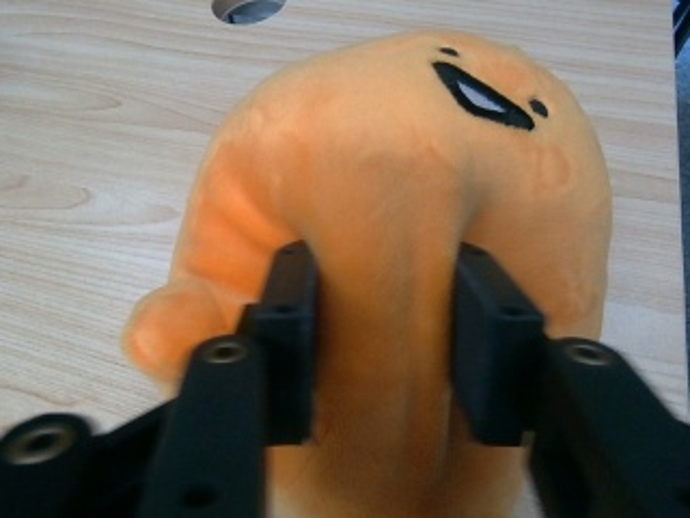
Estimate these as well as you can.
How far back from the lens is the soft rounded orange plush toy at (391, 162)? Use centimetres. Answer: About 9.2 centimetres.
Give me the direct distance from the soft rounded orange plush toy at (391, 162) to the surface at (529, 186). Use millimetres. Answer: approx 37 millimetres
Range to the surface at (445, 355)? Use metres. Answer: About 0.095 metres.
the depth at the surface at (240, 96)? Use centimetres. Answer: Its depth is about 26.2 centimetres.
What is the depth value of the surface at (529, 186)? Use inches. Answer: About 4.2 inches.
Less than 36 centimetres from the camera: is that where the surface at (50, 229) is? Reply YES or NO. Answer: YES
